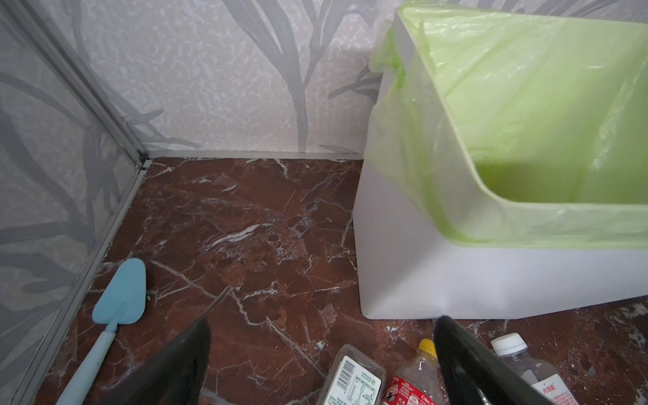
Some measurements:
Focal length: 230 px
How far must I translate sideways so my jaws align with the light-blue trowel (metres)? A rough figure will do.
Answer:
left by 0.30
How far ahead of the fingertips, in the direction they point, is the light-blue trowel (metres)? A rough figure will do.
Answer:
0.18
